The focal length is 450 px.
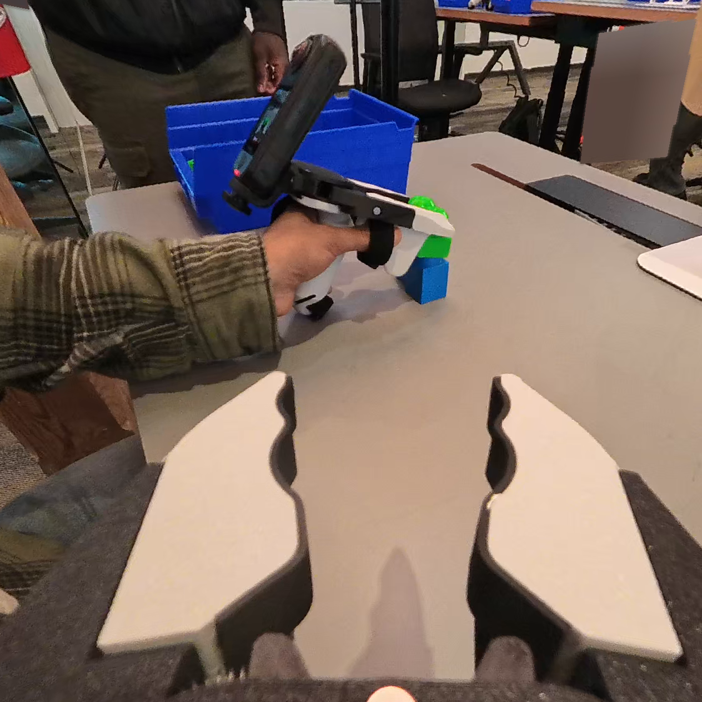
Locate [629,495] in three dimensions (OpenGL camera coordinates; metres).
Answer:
(0.053, -0.028, -0.076)

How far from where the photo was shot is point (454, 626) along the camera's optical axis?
0.209 m

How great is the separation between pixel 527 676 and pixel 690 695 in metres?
0.020

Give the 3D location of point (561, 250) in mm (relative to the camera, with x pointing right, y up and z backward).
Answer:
(256, 117, -536)

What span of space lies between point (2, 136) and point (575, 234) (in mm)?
2544

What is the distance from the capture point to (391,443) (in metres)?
0.311

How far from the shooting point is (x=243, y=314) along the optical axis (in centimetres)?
34.5

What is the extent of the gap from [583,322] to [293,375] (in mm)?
277

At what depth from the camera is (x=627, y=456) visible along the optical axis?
28.6cm

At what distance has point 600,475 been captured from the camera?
0.082 metres

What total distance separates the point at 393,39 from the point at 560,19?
48.38 inches

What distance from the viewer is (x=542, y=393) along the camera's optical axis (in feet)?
1.124

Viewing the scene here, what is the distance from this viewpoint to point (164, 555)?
7.1 cm

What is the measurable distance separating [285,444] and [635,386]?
34.5cm

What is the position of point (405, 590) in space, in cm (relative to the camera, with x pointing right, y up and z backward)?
(3.0, -13.2, -22.6)

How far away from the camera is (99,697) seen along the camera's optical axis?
52mm

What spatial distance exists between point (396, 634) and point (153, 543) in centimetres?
18.5

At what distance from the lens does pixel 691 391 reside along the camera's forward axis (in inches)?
13.08
